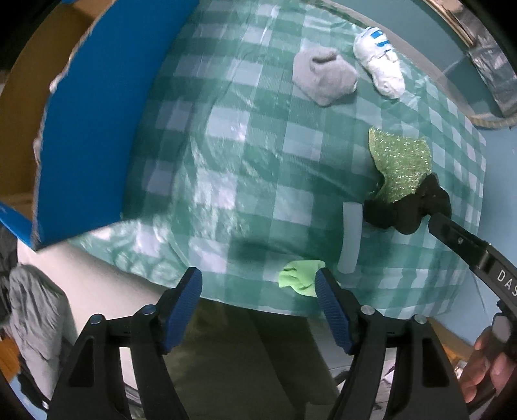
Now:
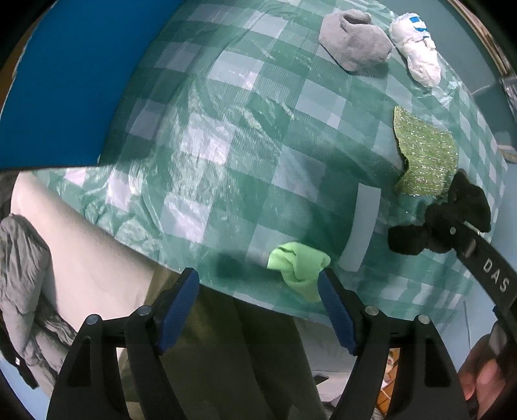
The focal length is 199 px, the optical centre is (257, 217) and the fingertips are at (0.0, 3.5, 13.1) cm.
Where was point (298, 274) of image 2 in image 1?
[304, 283]
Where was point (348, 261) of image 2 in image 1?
[345, 265]
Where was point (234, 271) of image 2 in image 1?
[255, 290]
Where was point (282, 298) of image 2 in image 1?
[296, 304]
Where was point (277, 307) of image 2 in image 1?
[294, 312]
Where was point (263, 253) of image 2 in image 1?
[276, 272]
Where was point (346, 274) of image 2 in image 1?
[345, 275]
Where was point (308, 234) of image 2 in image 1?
[308, 251]
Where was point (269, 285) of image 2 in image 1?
[285, 296]
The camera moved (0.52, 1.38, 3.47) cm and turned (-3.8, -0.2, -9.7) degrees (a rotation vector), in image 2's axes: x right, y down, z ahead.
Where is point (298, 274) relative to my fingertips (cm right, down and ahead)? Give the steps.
Match in image 1: (304, 283)
Lens distortion: small
Without the rotation = (304, 283) rotated by (3.8, 0.2, 9.7) degrees = (293, 276)
Parallax in x = 293 - 298 = -5 px, too small to triangulate
Depth ≈ 13.4 cm
Right of the camera ≈ 2.9 cm
Down from the camera ≈ 4.0 cm
From the fingertips = (right, down, depth) - fingertips = (2.9, 4.0, 13.4) - (0.0, 3.5, 13.1) = (2.9, 0.5, 0.3) cm
Between the fingers? maybe
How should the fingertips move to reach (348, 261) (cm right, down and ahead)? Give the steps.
Match in image 1: (345, 265)
Lens distortion: small
Without the rotation = (345, 265) rotated by (3.8, 0.2, 9.7) degrees = (336, 265)
Parallax in x = 336 - 348 = -12 px
Pixels from centre = 336 - 257 = 79 px
Depth = (focal length × move right - pixels from centre × move ahead) / parallax = (199 × 0.52 - 79 × 3.47) / (-12) = (103.48 - 274.13) / (-12) = -170.65 / (-12) = 14.2 cm
Right of the camera ≈ 7.2 cm
Down from the camera ≈ 3.5 cm
From the fingertips = (right, down, depth) - fingertips = (7.2, 3.5, 14.2) - (0.0, 3.5, 13.1) = (7.2, 0.0, 1.1) cm
Between the fingers? no
